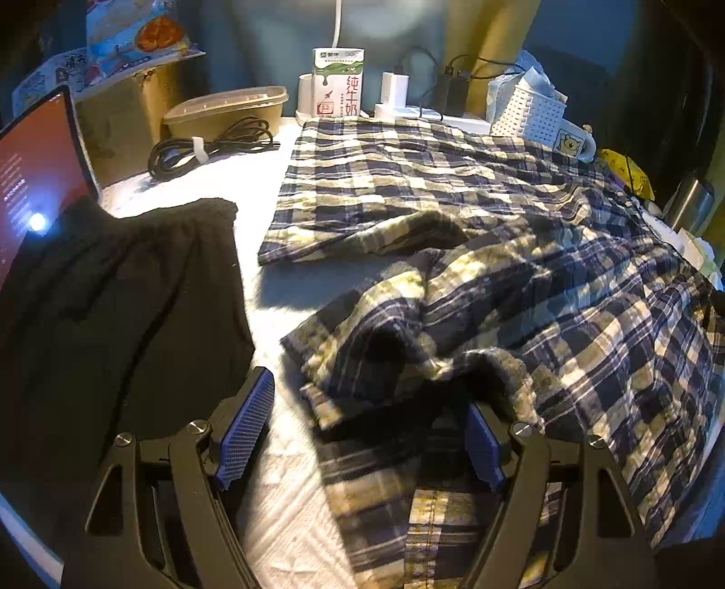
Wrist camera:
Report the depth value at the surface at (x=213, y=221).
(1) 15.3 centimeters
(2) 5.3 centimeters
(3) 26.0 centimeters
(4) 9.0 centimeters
(1)
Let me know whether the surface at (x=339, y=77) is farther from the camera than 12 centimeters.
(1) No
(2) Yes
(2)
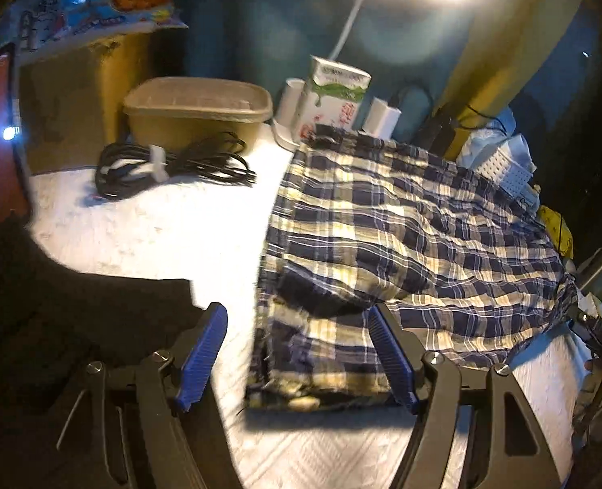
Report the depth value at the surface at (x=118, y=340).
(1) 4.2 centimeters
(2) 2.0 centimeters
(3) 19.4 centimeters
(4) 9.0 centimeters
(4)
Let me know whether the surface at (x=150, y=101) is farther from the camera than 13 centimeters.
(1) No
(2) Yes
(2)
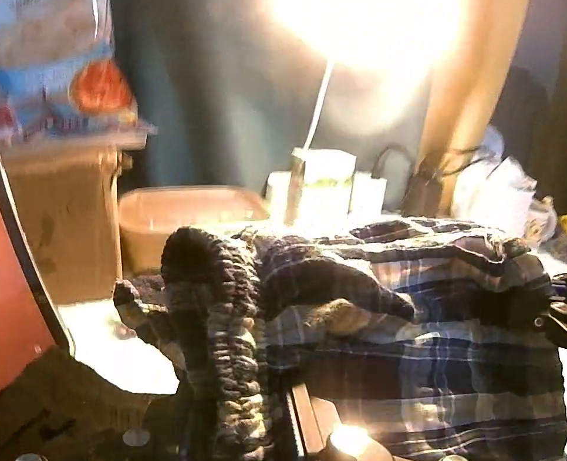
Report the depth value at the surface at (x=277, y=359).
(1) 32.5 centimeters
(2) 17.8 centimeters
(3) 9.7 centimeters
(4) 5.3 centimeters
(3)
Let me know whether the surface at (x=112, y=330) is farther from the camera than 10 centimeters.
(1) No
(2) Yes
(2)
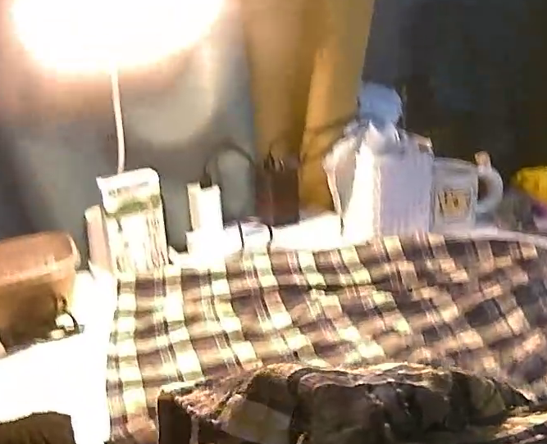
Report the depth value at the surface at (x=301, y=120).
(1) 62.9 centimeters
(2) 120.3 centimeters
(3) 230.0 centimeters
(1)
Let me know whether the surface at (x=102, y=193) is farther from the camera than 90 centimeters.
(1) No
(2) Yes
(1)
